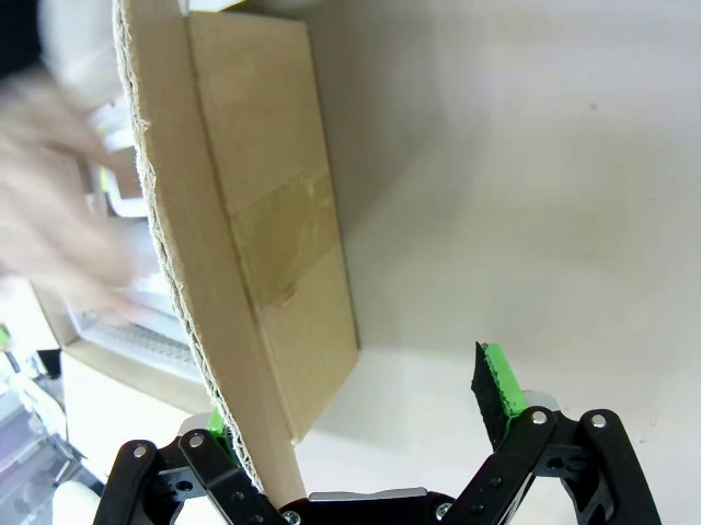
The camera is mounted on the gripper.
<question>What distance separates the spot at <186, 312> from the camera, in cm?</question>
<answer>12.0 centimetres</answer>
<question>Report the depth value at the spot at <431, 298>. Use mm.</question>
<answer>251 millimetres</answer>
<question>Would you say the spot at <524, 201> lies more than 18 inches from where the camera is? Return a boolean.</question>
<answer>false</answer>
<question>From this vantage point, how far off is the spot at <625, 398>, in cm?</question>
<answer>21.3 centimetres</answer>
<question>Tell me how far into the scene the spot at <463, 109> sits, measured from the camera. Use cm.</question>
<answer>19.8 centimetres</answer>
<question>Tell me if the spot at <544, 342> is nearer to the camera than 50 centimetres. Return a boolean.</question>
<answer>true</answer>
